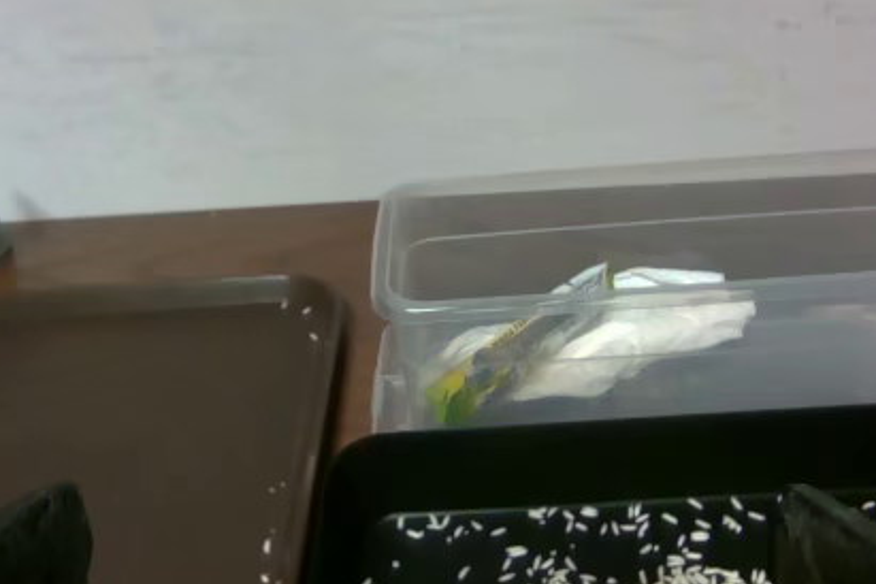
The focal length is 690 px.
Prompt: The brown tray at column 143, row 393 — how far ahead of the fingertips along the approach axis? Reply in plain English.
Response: The brown tray lies ahead of the gripper tips, along the gripper axis, by 0.261 meters.

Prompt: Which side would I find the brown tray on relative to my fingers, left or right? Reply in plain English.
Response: The brown tray lies to the gripper's left.

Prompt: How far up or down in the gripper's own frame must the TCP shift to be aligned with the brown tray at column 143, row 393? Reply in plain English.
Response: The up/down move of the end effector in its own frame that lines it up with the brown tray at column 143, row 393 is 0.145 meters down.

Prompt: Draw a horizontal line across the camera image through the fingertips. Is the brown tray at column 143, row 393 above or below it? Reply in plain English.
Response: The brown tray at column 143, row 393 appears above the fingertips in the camera image.

